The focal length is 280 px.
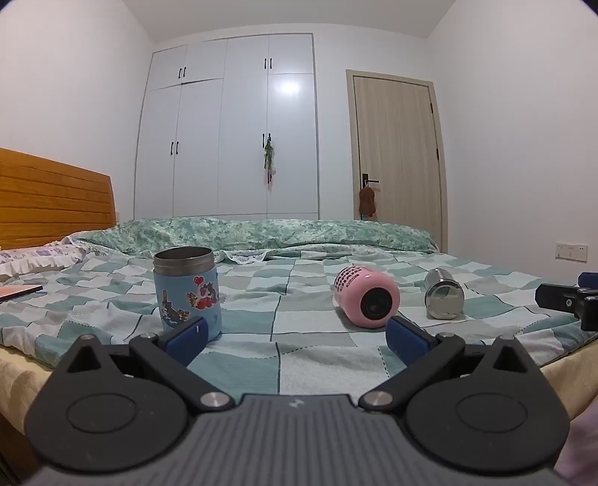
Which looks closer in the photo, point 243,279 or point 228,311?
point 228,311

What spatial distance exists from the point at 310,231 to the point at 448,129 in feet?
6.628

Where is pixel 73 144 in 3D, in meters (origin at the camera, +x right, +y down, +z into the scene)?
(-1.558, -0.717, 1.360)

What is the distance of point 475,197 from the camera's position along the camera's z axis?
1.946 metres

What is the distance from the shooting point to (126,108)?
1.984m

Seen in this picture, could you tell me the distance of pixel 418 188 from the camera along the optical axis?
2355 mm

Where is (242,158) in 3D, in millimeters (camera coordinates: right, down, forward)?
(-488, -780, 2298)

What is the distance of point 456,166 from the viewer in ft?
7.170

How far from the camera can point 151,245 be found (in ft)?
3.812

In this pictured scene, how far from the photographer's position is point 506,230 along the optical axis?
1578mm

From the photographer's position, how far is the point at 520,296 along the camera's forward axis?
400 mm

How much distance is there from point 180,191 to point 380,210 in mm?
1777

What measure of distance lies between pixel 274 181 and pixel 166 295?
6.931ft

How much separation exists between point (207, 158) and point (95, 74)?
4.262 feet

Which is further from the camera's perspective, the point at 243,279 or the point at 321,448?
the point at 243,279

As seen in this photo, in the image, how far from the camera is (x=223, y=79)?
223.8 cm

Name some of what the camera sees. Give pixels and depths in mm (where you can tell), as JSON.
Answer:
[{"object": "blue cup", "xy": [189, 294], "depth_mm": 302}, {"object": "headboard", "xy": [52, 202]}, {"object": "bed", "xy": [318, 359], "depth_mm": 260}]

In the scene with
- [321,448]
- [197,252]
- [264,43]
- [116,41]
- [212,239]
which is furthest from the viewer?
[264,43]
